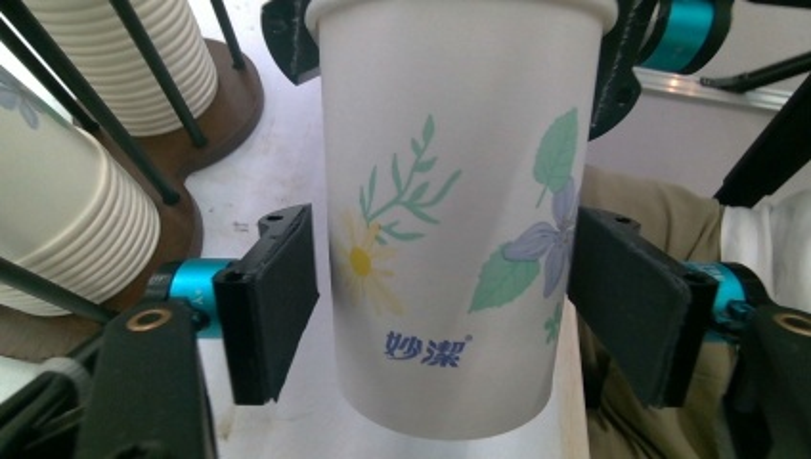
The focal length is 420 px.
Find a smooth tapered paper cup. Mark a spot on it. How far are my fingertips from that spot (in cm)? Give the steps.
Where the fingertips would meet: at (441, 256), depth ~ 11.4 cm
Smooth tapered paper cup: at (460, 77), depth ~ 6.2 cm
Ahead = object depth - fingertip depth = 6.2 - 11.4 = -5.2 cm
Right of the fingertips ~ -0.1 cm
Down from the fingertips ~ -3.0 cm
Straight-line distance = sqrt(ahead**2 + right**2 + down**2) = sqrt((-5.2)**2 + (-0.1)**2 + (-3.0)**2) = 6.0 cm
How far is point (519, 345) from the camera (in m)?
0.080
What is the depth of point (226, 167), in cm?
23.8
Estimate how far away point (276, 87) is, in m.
0.270
